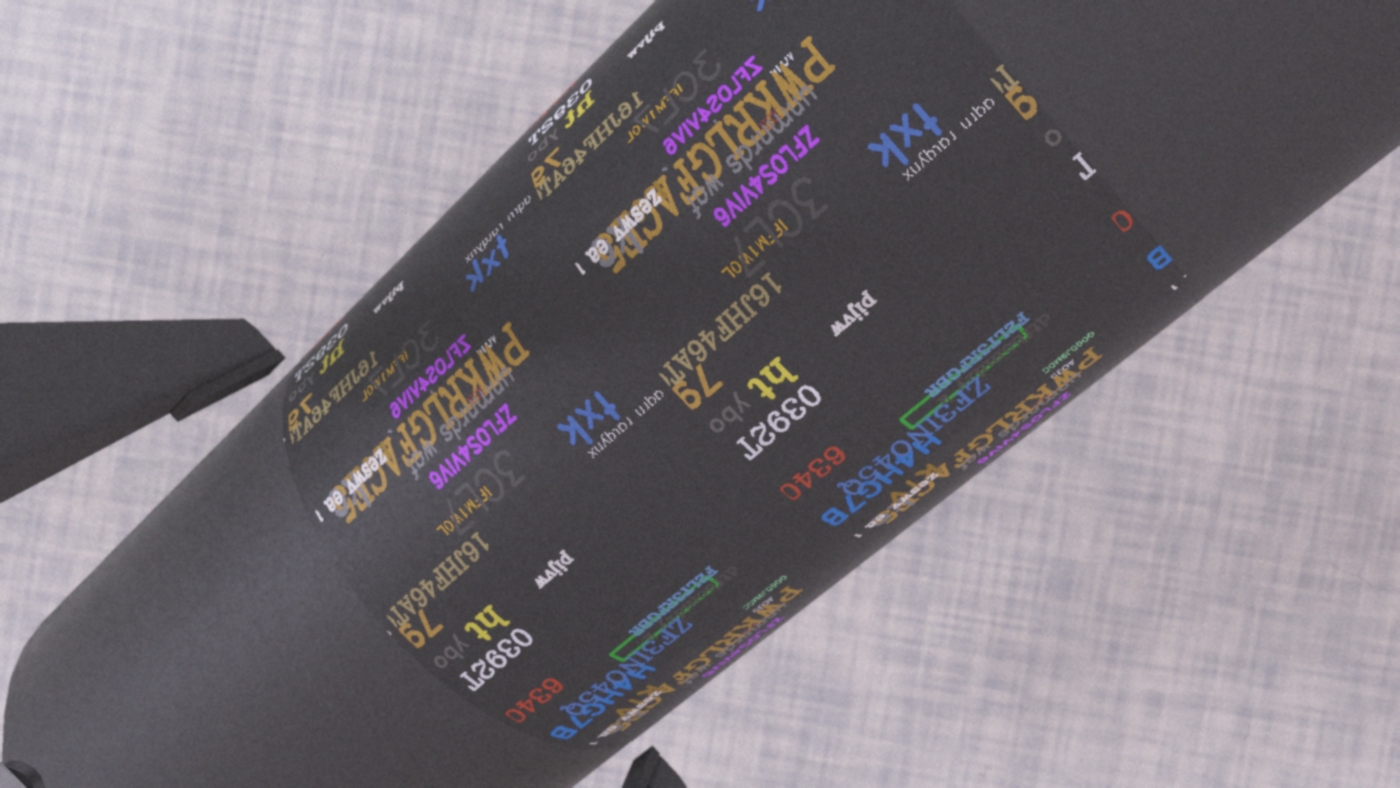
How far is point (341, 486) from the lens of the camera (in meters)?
0.194

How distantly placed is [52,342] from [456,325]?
0.052m

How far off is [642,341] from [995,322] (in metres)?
0.046

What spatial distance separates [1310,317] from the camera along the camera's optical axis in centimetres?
40.8

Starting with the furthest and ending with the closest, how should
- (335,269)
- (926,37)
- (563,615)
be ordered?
1. (335,269)
2. (563,615)
3. (926,37)

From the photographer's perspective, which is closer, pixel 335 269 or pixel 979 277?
pixel 979 277

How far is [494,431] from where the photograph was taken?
0.183 metres

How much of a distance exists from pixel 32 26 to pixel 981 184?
0.351 m

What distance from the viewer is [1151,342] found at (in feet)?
1.339

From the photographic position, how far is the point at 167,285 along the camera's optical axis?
0.407 m

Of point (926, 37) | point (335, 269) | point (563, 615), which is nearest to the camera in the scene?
point (926, 37)

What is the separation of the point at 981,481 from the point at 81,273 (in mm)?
283

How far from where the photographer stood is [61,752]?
0.216 m

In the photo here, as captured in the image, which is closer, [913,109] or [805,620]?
[913,109]

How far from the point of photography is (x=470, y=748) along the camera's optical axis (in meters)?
0.201

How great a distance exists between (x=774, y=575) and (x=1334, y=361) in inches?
11.26

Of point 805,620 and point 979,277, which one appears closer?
point 979,277

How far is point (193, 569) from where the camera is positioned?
8.18 inches

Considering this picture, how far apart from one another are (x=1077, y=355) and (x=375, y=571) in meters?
0.103

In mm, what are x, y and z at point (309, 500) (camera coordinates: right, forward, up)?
(-58, 197, -16)

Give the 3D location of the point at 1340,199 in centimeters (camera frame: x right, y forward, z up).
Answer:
(19.6, 40.7, 6.0)

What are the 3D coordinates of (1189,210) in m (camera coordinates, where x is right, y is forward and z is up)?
(0.061, 0.166, 0.023)

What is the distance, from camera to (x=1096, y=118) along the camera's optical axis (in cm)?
15.8
